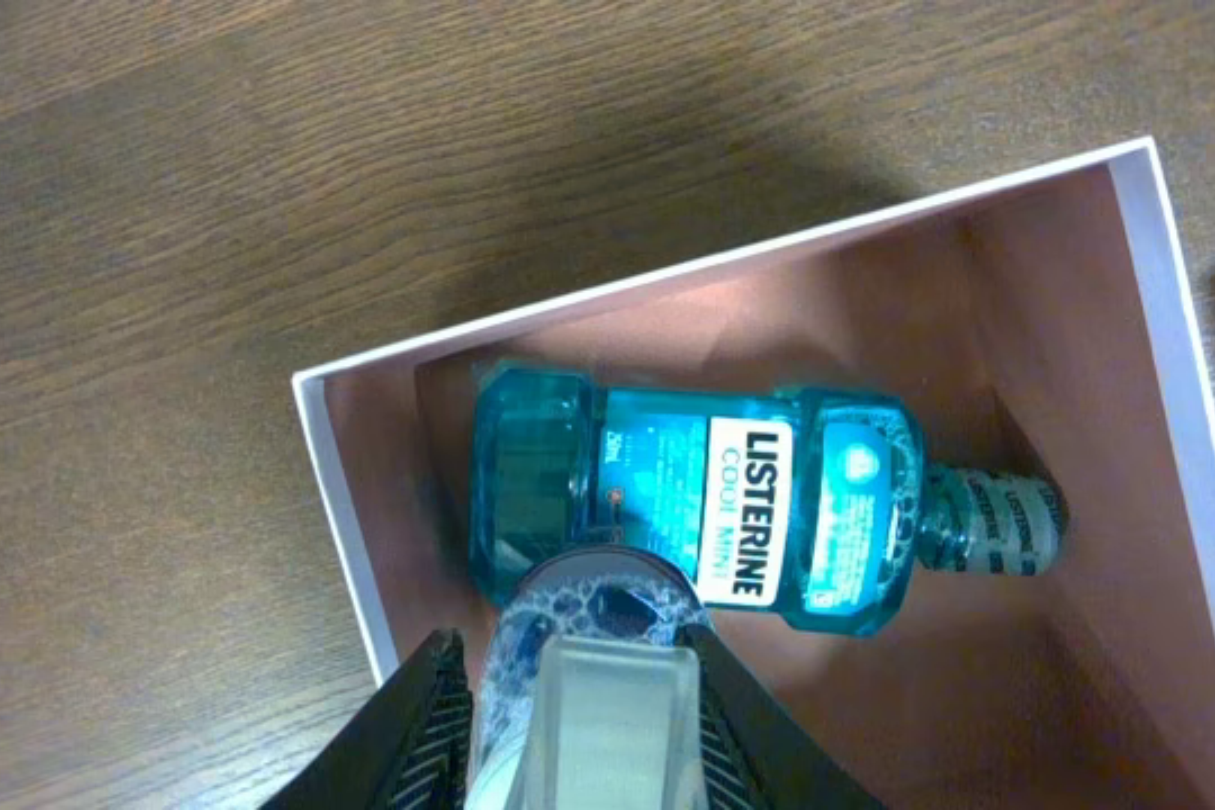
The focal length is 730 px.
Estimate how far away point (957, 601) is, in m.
0.250
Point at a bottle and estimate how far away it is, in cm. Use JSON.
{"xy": [759, 487], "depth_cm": 21.6}
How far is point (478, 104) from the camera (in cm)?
25.0
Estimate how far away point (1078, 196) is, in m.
0.174
